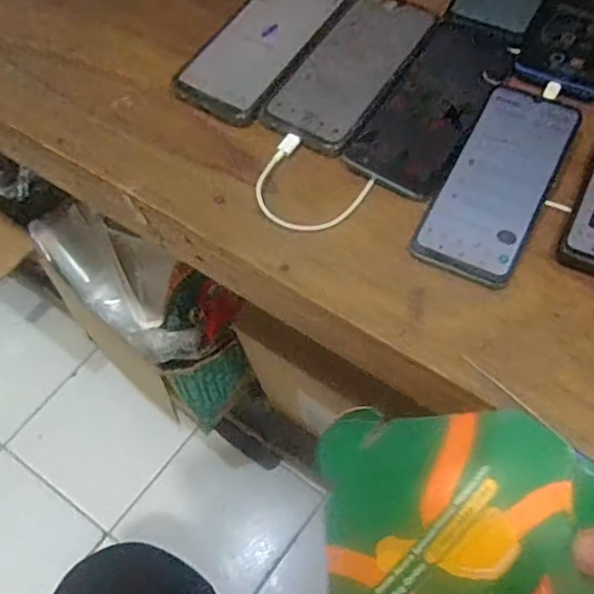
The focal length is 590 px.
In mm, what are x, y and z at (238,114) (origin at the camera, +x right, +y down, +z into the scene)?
(-46, -147, 517)

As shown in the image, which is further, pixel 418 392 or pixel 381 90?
pixel 381 90

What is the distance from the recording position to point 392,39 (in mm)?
525

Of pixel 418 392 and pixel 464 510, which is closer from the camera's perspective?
pixel 464 510

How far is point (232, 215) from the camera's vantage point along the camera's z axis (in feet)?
1.53

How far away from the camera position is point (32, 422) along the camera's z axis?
1.24 metres

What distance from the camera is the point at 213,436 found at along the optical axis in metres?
1.18

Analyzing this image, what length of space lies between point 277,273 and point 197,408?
0.54 metres

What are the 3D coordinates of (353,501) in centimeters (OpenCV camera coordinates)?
(1.8, 6.4, 17.8)

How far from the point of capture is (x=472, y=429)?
7.11 inches

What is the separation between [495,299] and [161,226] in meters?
0.27

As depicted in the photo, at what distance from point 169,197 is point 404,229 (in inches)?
7.24

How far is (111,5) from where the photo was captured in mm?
610

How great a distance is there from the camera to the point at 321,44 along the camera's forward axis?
1.751 ft

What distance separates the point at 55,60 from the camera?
1.885 ft

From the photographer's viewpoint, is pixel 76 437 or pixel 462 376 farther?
pixel 76 437

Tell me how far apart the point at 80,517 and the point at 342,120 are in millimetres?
965

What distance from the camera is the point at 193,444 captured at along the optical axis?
1172 millimetres

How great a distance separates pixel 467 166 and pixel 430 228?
60mm

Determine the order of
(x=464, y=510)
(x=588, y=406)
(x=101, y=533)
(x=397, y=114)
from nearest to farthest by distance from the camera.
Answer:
(x=464, y=510)
(x=588, y=406)
(x=397, y=114)
(x=101, y=533)

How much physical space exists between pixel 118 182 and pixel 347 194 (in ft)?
0.60

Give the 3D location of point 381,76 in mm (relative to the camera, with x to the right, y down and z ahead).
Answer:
(71, -178, 507)

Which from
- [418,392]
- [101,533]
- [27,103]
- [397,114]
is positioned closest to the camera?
[418,392]
